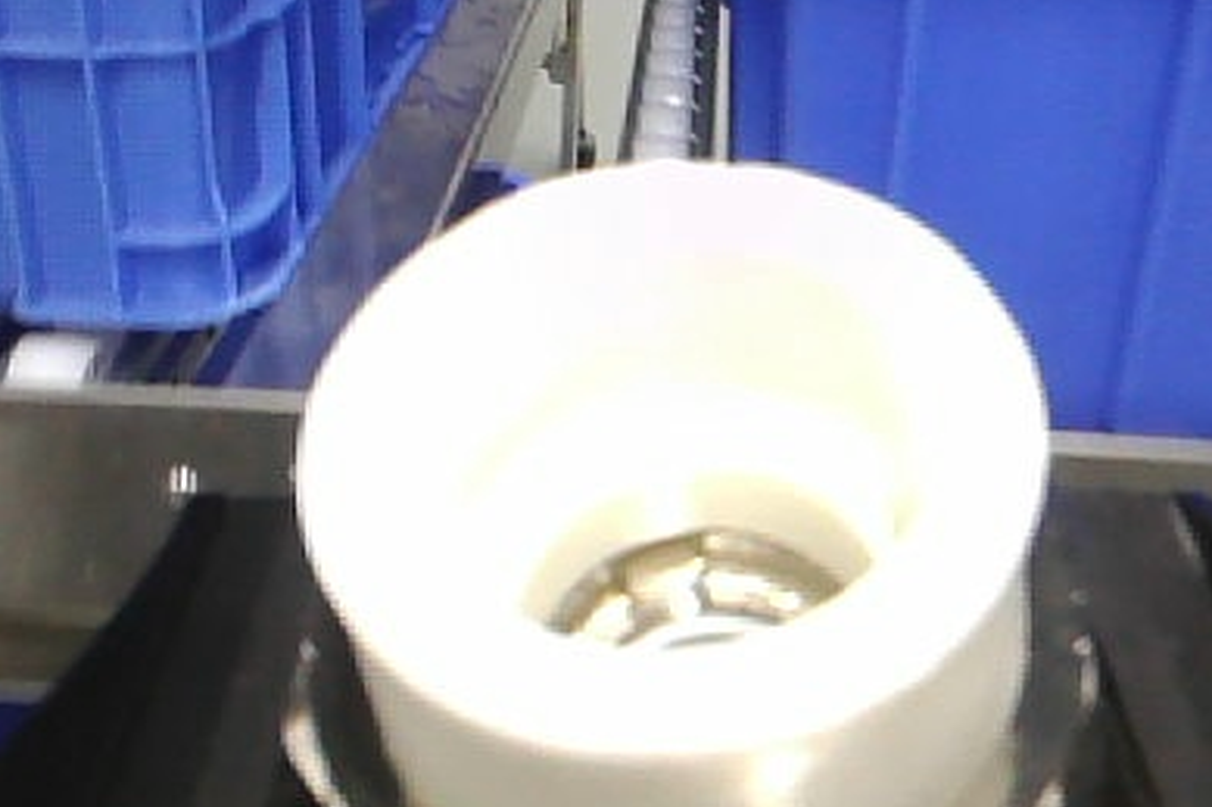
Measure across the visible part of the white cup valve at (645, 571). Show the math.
Actual size ≈ 4.0 cm
Edges: (316, 571), (1026, 571)
Size in the image = 1026 − 316 = 710 px
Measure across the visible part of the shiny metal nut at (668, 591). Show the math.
Actual size ≈ 1.7 cm
Edges: (557, 609), (822, 568)
Size in the image = √((822 − 557)² + (609 − 568)²) = 268 px
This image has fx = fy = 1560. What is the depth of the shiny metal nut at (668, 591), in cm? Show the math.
Depth = focal length × actual size ÷ size in the image = 1560 × 1.7 ÷ 268 = 9.9 cm
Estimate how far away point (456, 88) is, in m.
0.645
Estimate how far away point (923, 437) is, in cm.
9.6
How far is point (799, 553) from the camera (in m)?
0.103
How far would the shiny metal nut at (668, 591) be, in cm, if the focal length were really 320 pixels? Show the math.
Depth = focal length × actual size ÷ size in the image = 320 × 1.7 ÷ 268 = 2.0 cm
